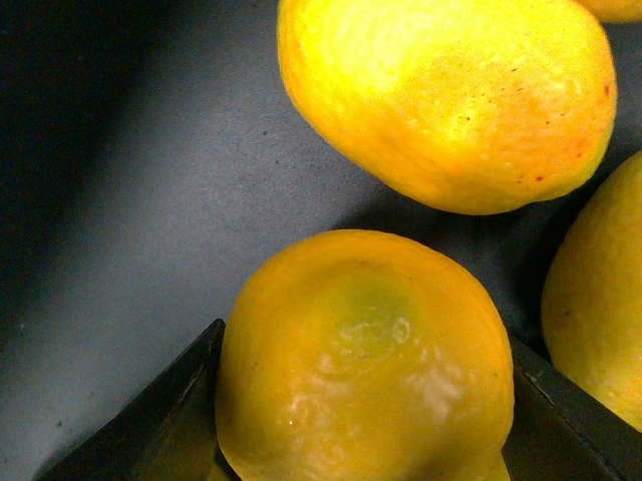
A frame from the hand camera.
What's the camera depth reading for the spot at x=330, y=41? 7.6 cm
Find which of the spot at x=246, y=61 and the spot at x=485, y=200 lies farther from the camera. the spot at x=246, y=61
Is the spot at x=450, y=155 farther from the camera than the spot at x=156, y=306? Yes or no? no
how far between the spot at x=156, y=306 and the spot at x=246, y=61 9.2 cm
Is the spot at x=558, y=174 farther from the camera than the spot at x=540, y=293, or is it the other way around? the spot at x=540, y=293
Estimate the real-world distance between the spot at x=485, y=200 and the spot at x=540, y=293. 5.9 cm
